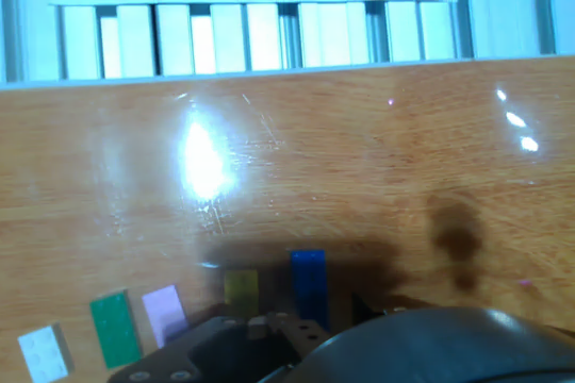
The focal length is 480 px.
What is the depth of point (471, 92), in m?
0.252
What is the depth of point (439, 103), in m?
0.250
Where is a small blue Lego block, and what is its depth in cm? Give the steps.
Pixel: (309, 266)
Edge pixels: (294, 292), (326, 288)
Apparent size = √((326 − 294)² + (292 − 288)²) = 32 px
Real size ≈ 1.6 cm
Distance = focal length × real size / apparent size = 480 × 1.6 / 32 = 24.0 cm
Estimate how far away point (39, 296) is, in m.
0.235
